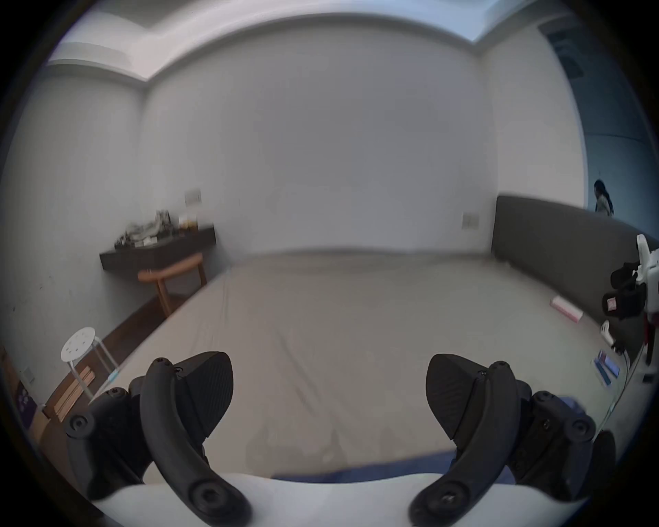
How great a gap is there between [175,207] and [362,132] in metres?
1.616

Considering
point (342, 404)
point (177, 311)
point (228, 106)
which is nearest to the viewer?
point (342, 404)

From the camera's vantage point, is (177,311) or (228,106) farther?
(228,106)

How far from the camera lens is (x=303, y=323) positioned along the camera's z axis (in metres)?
0.639

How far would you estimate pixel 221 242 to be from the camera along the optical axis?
1.394 meters

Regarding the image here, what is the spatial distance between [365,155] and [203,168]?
121.4 cm

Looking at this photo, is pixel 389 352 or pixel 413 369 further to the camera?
pixel 389 352

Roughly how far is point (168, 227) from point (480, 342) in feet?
6.433

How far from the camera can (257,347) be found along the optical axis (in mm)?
523

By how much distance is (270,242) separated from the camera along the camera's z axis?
4.535 feet

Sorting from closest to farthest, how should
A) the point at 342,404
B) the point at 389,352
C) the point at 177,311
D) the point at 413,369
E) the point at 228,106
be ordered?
1. the point at 342,404
2. the point at 413,369
3. the point at 389,352
4. the point at 177,311
5. the point at 228,106

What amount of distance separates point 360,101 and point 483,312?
4.668 ft

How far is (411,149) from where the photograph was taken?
1.123m

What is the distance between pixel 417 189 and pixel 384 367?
3.942 ft

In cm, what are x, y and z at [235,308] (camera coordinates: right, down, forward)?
(-38.0, 17.7, 71.7)

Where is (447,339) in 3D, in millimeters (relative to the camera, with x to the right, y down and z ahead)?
(368, 236, 511)

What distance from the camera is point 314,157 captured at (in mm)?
1174

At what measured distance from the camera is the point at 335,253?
137.3 centimetres

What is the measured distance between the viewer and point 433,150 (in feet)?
3.643

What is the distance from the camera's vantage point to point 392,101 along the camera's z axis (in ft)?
3.279

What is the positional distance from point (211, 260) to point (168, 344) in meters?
1.120

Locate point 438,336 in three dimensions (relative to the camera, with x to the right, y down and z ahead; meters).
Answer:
(0.345, 0.229, 0.531)

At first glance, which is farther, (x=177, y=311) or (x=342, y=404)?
(x=177, y=311)
